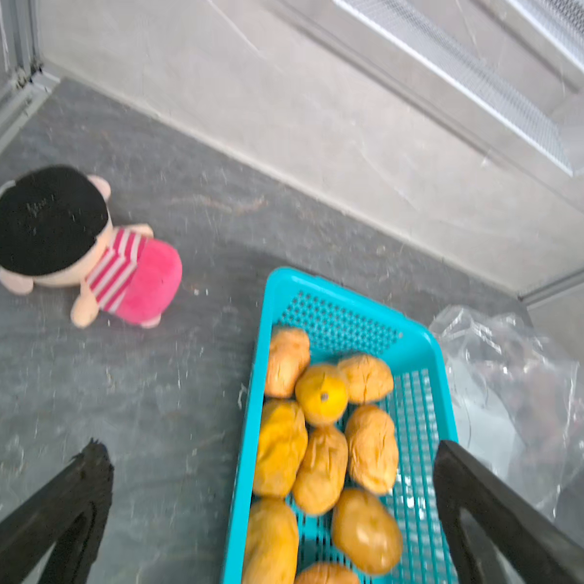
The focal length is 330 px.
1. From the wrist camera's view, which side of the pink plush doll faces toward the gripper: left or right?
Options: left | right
right
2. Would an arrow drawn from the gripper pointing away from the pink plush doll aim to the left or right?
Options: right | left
right
